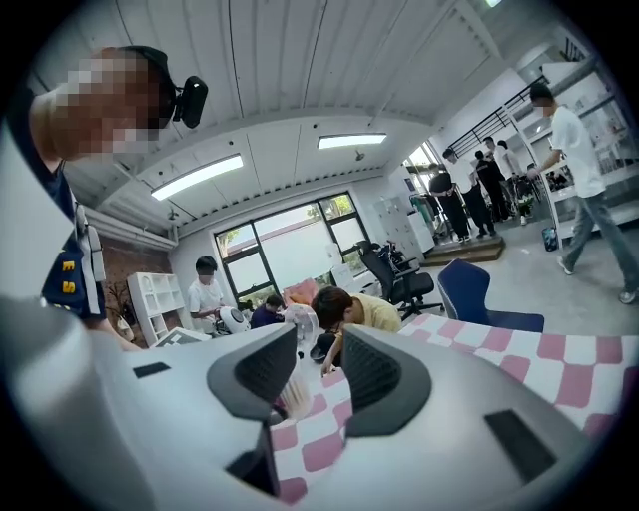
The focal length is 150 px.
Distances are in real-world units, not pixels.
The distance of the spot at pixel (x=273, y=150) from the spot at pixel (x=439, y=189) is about 11 ft.
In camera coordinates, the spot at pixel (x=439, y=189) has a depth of 8 ft.
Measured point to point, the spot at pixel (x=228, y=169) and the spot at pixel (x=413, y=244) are 13 ft apart.
